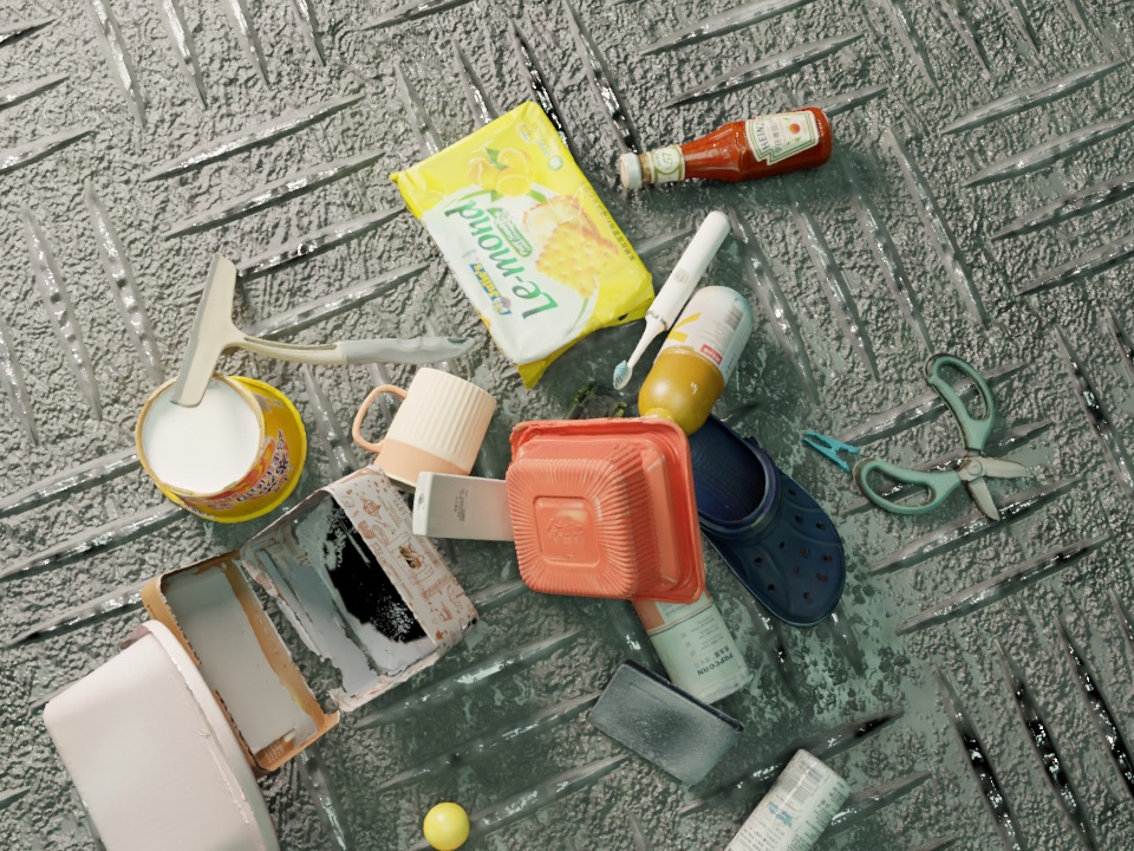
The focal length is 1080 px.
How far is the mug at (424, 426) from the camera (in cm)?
98.5
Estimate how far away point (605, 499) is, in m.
0.886
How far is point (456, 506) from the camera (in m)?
0.957
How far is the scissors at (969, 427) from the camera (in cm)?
104.9
